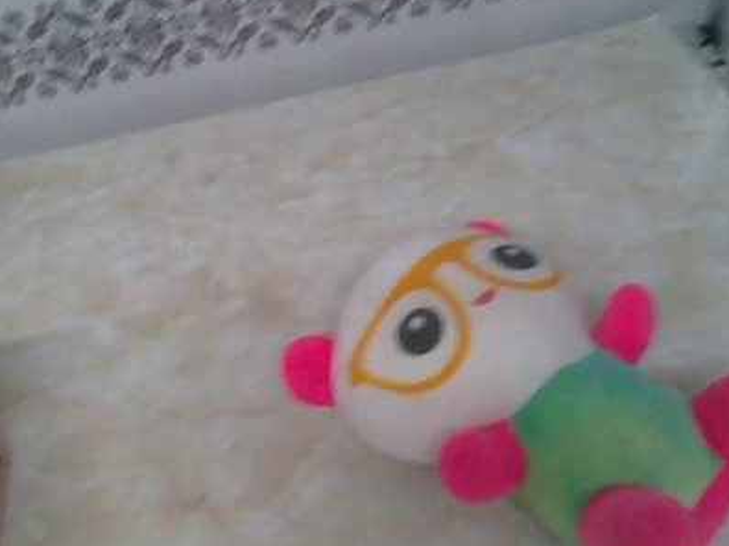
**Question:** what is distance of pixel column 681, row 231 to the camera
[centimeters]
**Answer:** I'd say 44.1 centimetres.

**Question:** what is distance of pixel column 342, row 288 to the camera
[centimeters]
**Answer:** I'd say 44.1 centimetres.

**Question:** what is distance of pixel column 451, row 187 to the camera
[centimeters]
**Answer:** I'd say 49.3 centimetres.

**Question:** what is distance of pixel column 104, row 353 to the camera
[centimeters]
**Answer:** I'd say 42.5 centimetres.

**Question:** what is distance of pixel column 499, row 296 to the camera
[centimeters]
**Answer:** I'd say 31.5 centimetres.

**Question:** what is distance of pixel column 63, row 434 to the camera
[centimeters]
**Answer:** I'd say 38.7 centimetres.

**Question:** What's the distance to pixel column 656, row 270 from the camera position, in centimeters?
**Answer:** 42.2 centimetres, roughly.

